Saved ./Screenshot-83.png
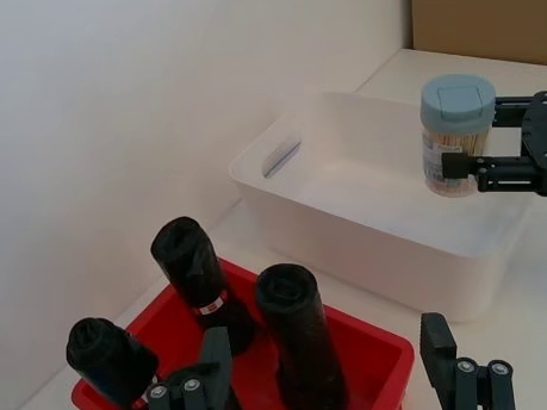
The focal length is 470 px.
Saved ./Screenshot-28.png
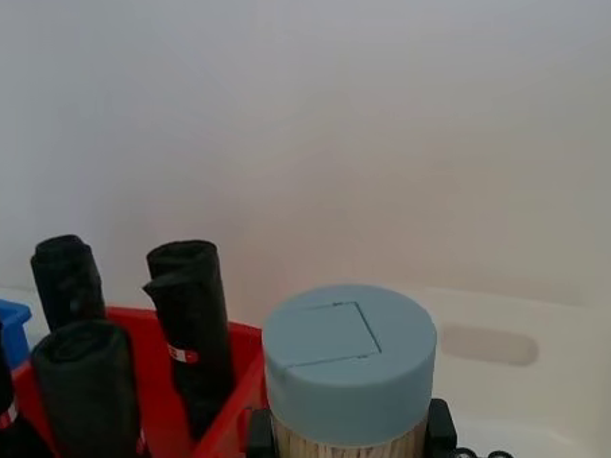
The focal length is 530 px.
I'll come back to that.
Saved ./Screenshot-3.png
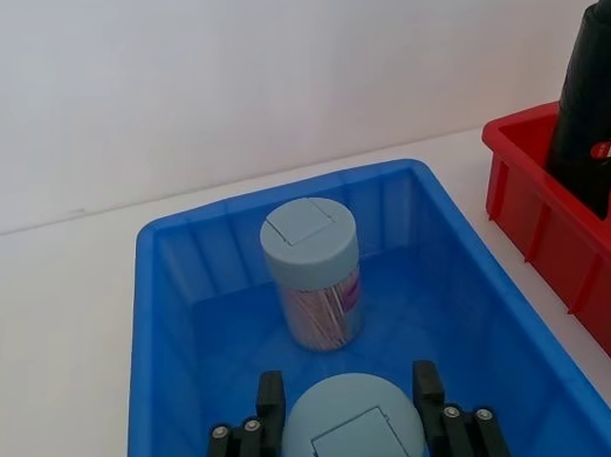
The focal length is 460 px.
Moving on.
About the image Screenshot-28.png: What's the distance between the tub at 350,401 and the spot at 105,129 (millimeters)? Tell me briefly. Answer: About 477 millimeters apart.
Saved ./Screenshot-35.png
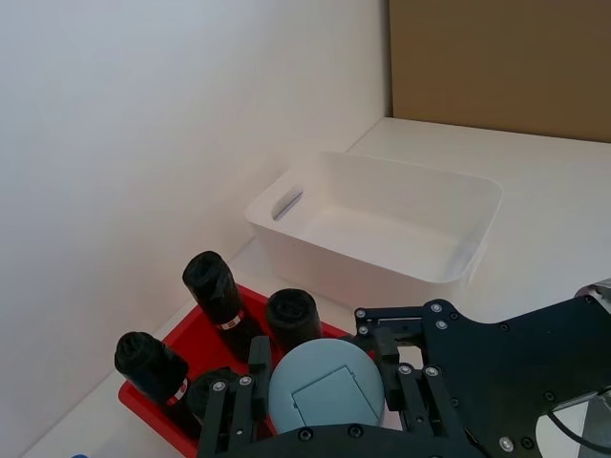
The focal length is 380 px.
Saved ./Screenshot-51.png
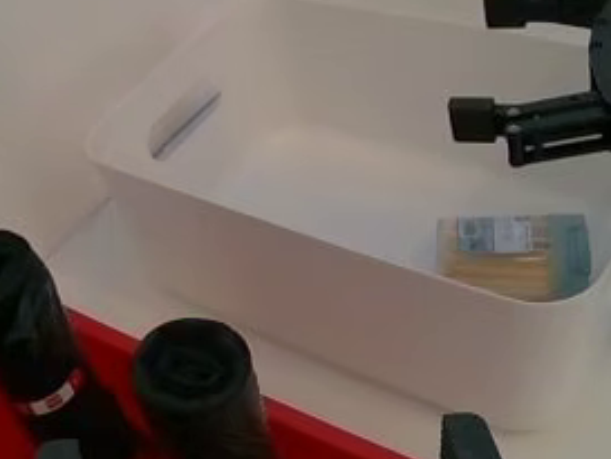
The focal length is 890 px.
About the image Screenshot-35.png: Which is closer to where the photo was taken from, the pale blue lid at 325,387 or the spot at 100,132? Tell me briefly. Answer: Closer: the pale blue lid at 325,387
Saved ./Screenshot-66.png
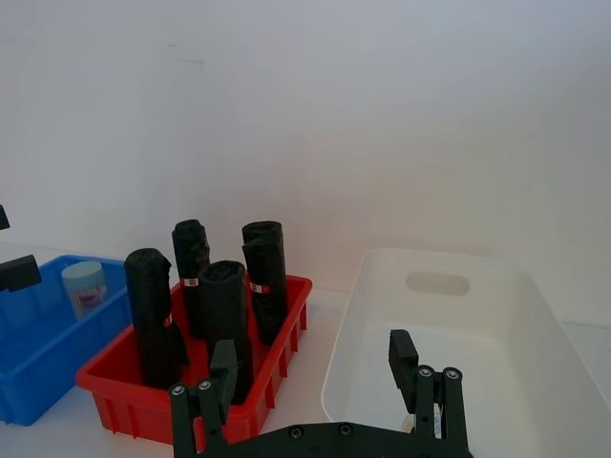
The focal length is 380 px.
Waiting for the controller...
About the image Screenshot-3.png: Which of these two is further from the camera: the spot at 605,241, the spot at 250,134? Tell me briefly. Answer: The spot at 250,134, by depth.
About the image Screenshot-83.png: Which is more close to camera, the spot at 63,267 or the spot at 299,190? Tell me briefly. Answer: Looks like the spot at 63,267.
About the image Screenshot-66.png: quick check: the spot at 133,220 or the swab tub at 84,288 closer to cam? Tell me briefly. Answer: The swab tub at 84,288, by the look of it.
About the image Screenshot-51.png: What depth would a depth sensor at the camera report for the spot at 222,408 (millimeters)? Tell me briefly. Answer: Maybe 312 millimeters.
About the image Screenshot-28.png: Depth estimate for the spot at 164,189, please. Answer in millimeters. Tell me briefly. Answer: Around 536 millimeters.
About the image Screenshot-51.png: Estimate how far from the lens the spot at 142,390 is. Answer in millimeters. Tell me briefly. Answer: The spot at 142,390 sits about 315 millimeters away.
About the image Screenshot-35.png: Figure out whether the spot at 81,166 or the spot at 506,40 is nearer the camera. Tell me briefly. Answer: The spot at 81,166 is in front.
